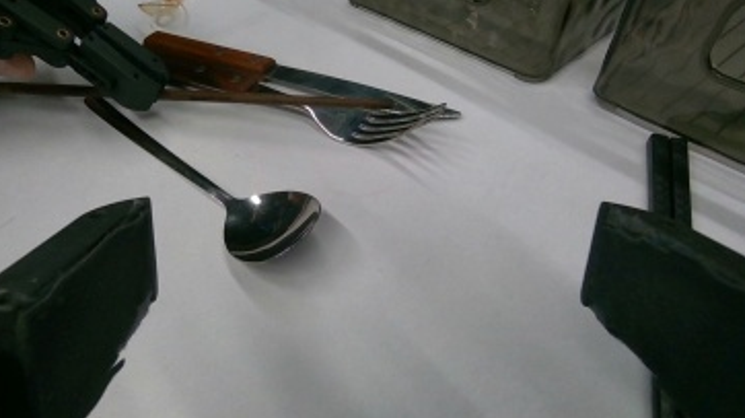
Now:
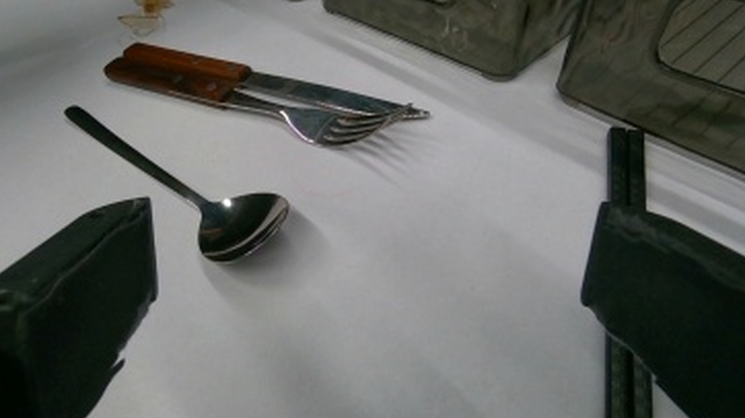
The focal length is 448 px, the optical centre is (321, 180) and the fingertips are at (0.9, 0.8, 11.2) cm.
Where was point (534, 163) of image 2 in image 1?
[570, 169]
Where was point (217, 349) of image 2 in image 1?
[244, 351]
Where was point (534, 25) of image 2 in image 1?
[572, 25]
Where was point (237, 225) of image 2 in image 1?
[266, 224]
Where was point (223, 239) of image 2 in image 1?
[251, 238]
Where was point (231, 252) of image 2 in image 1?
[260, 252]
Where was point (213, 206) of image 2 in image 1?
[238, 203]
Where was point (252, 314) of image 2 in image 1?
[279, 315]
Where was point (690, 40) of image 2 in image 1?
[732, 44]
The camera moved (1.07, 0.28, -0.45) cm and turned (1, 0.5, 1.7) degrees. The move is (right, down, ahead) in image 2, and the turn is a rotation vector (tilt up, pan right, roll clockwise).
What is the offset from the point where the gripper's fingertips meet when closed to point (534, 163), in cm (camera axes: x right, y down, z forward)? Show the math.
Match in image 1: (570, 169)
Lens distortion: small
With the camera's turn undone = (570, 169) rotated by (-1, -0.5, -1.7) degrees = (564, 170)
Parallax in x = 564 - 534 = 30 px
Pixels from centre = 564 - 321 = 243 px
Depth = (focal length * move right - pixels from centre * move ahead) / parallax = (448 * 1.07 - 243 * (-0.45)) / 30 = (479.36 - (-109.35)) / 30 = 588.71 / 30 = 19.6 cm
Right of the camera = (x - centre x) * depth / focal length = (534 - 321) * 19.6 / 448 = 9.3 cm
Down from the camera = (y - centre y) * depth / focal length = (163 - 180) * 19.6 / 448 = -0.7 cm
Offset = (right, down, depth) - fingertips = (9.3, -0.7, 19.6) - (0.9, 0.8, 11.2) = (8.4, -1.5, 8.4) cm
Would the fingertips close on that exact spot? no
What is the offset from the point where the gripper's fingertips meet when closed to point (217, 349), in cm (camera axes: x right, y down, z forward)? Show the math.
Match in image 1: (244, 351)
Lens distortion: small
With the camera's turn undone = (244, 351) rotated by (-1, -0.5, -1.7) degrees = (245, 363)
Parallax in x = 245 - 217 = 28 px
Pixels from centre = 245 - 321 = -76 px
Depth = (focal length * move right - pixels from centre * move ahead) / parallax = (448 * 1.07 - (-76) * (-0.45)) / 28 = (479.36 - 34.2) / 28 = 445.16 / 28 = 15.9 cm
Right of the camera = (x - centre x) * depth / focal length = (217 - 321) * 15.9 / 448 = -3.7 cm
Down from the camera = (y - centre y) * depth / focal length = (349 - 180) * 15.9 / 448 = 6.0 cm
Offset = (right, down, depth) - fingertips = (-3.7, 6.0, 15.9) - (0.9, 0.8, 11.2) = (-4.6, 5.2, 4.7) cm
Would the fingertips close on that exact spot? no
